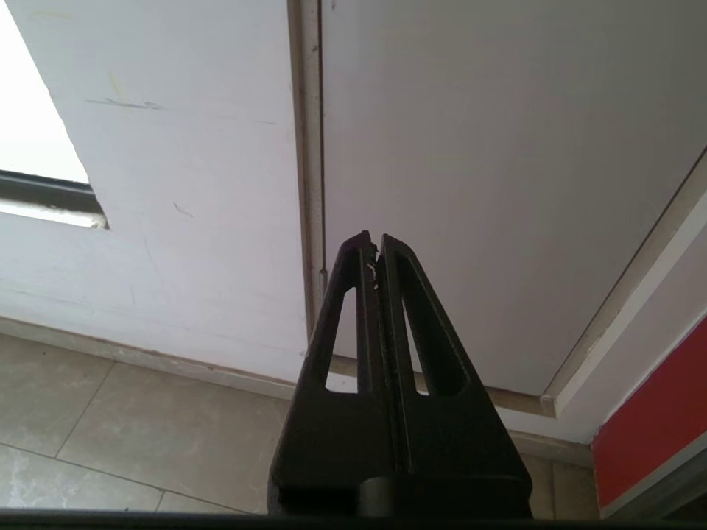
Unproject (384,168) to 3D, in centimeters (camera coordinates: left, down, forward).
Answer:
(-4.6, -14.7, 72.9)

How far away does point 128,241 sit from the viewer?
3.082 feet

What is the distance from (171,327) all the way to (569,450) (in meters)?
0.991

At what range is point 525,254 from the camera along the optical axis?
31.21 inches

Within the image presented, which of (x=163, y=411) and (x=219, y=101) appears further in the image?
(x=163, y=411)

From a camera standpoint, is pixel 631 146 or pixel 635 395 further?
pixel 635 395

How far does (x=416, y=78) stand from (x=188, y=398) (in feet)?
3.298

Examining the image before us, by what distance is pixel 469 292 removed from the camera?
885mm

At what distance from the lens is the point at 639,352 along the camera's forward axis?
0.855m

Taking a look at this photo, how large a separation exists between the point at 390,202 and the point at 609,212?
0.318 meters

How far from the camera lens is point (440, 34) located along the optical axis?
577 mm

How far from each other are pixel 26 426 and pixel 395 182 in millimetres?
1133

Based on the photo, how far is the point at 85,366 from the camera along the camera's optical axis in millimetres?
1293

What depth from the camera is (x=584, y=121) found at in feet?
2.026

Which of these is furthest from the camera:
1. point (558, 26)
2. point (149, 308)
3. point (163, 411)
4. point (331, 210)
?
point (163, 411)

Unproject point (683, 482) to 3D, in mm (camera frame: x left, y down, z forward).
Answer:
(-524, 347, 775)

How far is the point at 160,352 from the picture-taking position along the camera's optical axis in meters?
1.246

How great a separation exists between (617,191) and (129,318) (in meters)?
1.062

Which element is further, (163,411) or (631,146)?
(163,411)

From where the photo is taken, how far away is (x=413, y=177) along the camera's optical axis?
0.729 metres

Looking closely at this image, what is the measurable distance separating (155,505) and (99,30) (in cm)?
96.8

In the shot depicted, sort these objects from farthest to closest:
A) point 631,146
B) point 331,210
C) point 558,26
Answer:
point 331,210, point 631,146, point 558,26

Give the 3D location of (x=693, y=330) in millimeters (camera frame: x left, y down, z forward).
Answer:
(-539, 104, 778)
